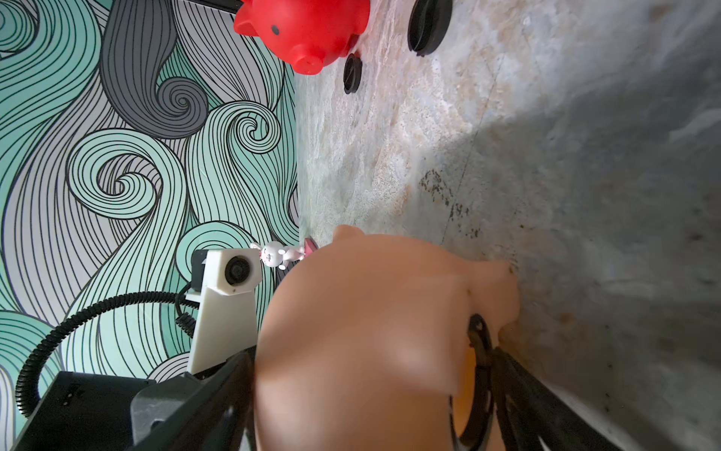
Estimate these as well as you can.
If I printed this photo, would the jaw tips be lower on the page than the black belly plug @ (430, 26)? Yes.
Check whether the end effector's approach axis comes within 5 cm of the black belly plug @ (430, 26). No.
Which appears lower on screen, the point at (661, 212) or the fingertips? The fingertips.
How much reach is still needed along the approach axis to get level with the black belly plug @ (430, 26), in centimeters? 12.9 cm.
